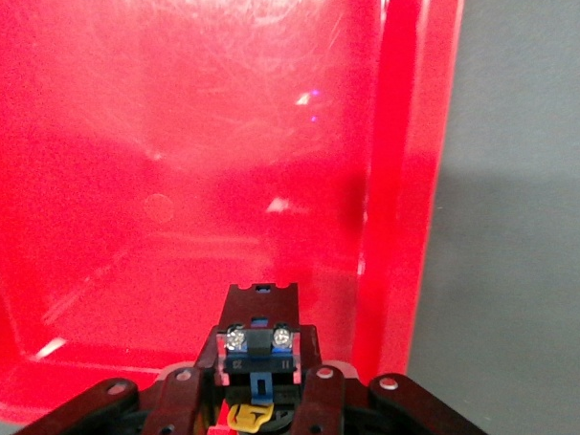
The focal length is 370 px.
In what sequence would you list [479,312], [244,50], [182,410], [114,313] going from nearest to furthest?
[182,410]
[244,50]
[479,312]
[114,313]

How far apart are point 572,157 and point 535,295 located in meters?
0.075

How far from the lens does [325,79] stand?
0.170 m

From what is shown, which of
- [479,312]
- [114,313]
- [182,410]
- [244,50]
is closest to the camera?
[182,410]

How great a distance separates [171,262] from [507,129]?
18.5 centimetres

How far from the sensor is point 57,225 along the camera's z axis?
208mm

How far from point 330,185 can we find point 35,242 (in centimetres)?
17.4

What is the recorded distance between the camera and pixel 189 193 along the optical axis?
194mm

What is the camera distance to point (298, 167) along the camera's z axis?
185mm

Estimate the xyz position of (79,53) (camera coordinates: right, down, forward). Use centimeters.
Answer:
(-10.0, -7.8, 17.5)

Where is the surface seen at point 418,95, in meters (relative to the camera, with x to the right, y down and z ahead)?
(0.048, -0.046, 0.139)

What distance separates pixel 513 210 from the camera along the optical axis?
18.3 centimetres

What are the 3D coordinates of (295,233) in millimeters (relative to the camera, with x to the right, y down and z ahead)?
(3, 9, 197)

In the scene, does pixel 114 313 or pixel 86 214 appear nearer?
pixel 86 214

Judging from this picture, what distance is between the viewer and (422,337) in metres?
0.213

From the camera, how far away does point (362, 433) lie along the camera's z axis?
0.107m

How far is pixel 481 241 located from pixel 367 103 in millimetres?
92

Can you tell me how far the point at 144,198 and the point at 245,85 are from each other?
0.081 meters

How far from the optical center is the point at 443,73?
0.136 m

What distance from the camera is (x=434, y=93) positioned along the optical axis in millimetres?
138

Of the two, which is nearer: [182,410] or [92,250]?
[182,410]

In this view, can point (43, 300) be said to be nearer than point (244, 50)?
No
